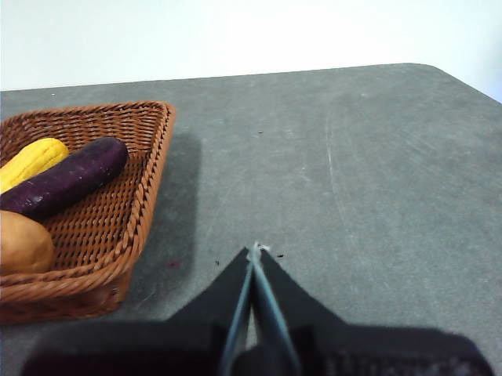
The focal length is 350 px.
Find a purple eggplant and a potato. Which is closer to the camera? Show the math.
Purple eggplant: at (88, 168), depth ≈ 33.7 cm
Potato: at (27, 247), depth ≈ 24.3 cm
Depths: 24.3 < 33.7
Closer to the camera: potato
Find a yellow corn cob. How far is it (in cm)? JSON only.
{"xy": [39, 156], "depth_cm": 35.3}
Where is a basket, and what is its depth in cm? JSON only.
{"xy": [100, 234], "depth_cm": 31.1}
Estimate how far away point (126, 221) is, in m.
0.33
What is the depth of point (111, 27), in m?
0.65
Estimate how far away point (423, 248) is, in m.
0.30
